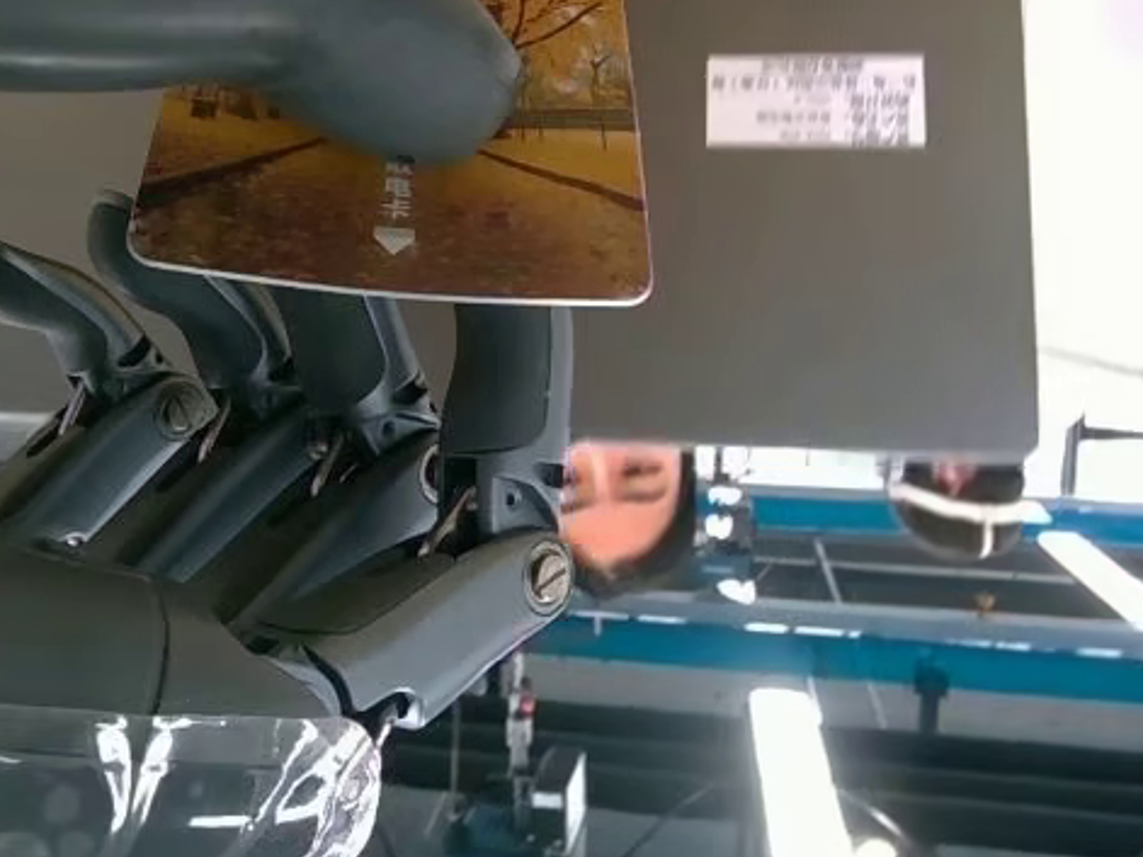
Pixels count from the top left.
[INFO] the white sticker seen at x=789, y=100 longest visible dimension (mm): 64
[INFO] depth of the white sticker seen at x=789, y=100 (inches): 12.6
